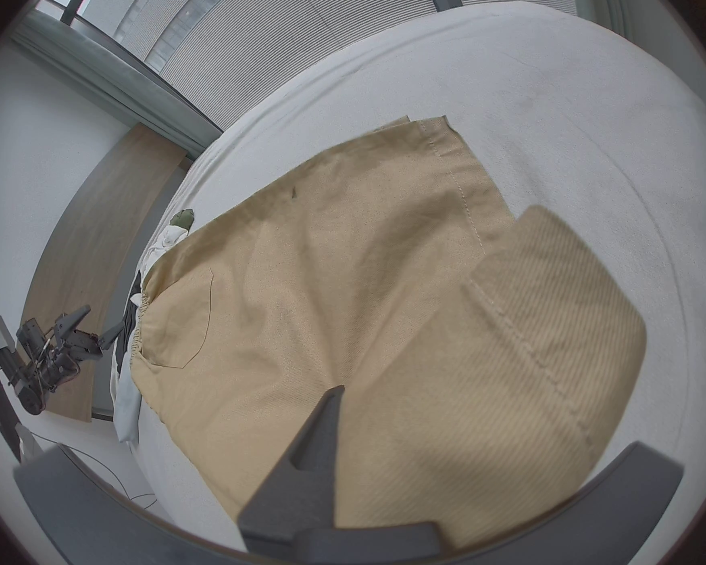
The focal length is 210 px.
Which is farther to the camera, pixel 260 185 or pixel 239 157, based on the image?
pixel 239 157

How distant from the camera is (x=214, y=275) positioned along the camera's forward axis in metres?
0.187

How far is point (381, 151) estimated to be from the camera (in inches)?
4.82

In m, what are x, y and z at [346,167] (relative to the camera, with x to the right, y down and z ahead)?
(-0.004, -0.075, 0.127)

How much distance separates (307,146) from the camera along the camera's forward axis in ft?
0.759

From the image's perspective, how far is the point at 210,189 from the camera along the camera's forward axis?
417 millimetres

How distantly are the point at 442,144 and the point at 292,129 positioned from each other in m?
0.288

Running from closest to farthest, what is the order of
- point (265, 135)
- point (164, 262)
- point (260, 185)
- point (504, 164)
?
1. point (504, 164)
2. point (164, 262)
3. point (260, 185)
4. point (265, 135)

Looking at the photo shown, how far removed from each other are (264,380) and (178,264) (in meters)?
0.194

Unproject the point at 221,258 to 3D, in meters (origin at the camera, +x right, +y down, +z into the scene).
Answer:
(-0.134, -0.024, 0.192)

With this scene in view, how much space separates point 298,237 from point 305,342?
0.067 m

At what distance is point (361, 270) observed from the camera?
101 mm

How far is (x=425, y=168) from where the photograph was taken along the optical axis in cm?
10.5

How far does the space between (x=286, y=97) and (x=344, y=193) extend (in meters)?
0.584

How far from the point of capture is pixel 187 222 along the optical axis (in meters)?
0.396

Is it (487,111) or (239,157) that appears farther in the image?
(239,157)

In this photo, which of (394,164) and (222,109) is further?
(222,109)

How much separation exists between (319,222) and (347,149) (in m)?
0.058

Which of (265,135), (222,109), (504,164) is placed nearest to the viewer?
(504,164)

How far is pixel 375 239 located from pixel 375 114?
0.597ft

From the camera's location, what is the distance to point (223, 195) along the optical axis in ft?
1.089

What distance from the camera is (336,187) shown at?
126mm

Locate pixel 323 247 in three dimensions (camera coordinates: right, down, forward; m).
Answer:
(-0.016, -0.019, 0.113)
